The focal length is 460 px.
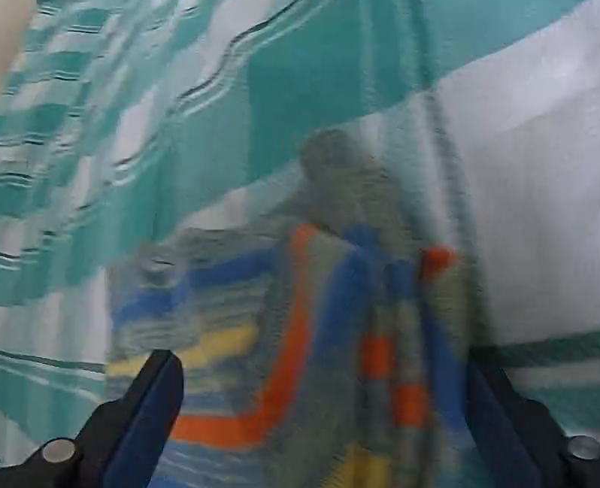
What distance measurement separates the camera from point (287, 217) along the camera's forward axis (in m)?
0.148

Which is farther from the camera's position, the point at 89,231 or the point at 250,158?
the point at 89,231

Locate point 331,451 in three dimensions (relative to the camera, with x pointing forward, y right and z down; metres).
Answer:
(0.098, 0.007, 0.048)

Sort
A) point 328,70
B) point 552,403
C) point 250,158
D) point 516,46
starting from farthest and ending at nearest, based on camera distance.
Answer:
1. point 250,158
2. point 328,70
3. point 516,46
4. point 552,403

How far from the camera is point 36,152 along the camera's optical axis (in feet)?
2.642

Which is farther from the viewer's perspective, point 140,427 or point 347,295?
point 347,295

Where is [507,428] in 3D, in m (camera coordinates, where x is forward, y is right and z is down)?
(0.069, 0.035, 0.032)

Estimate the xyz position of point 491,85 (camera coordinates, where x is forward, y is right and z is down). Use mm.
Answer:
(97, 45, -37)

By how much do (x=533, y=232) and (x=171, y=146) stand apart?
23.7 cm

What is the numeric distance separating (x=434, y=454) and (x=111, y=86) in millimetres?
616

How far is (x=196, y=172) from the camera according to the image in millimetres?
225

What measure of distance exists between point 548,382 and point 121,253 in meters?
0.281

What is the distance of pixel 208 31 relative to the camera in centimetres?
30.0

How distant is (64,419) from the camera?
12.81 inches

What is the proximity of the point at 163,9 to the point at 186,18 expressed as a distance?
0.179 m

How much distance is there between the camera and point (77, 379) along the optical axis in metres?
0.318

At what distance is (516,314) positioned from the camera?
8.0 cm

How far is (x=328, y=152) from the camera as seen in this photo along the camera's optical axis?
14.0cm

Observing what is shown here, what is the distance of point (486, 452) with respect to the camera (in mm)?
75

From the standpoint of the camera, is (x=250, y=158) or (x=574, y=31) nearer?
(x=574, y=31)

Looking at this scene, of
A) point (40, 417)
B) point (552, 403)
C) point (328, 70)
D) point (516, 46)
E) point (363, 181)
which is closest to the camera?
point (552, 403)

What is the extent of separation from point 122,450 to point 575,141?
0.104 metres

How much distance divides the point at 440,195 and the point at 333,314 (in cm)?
3.7
